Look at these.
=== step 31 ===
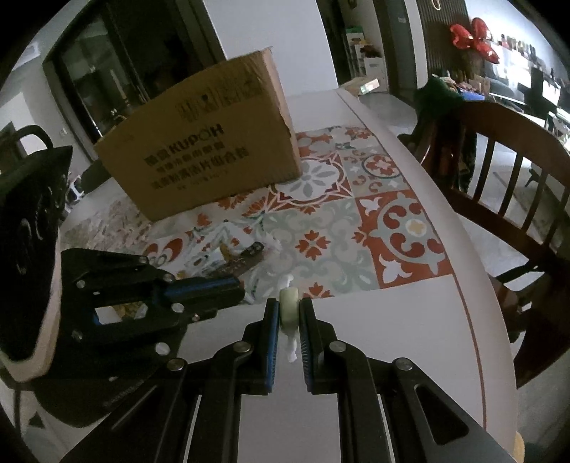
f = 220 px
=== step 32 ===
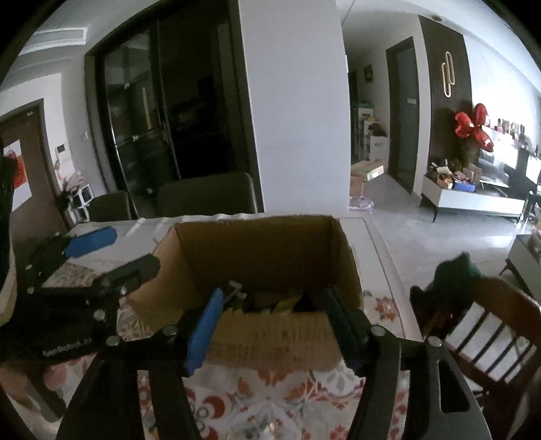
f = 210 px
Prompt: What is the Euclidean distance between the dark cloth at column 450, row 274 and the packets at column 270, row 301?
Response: 32.9cm.

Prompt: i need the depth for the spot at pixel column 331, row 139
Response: 116.0cm.

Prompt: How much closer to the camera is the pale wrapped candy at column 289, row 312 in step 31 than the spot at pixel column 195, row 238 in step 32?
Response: 18.2cm.

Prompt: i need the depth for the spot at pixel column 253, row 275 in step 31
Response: 18.0cm.

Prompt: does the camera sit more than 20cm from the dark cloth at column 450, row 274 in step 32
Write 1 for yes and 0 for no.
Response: 1

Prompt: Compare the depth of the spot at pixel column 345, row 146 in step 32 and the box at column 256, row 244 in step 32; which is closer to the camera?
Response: The box at column 256, row 244 in step 32.

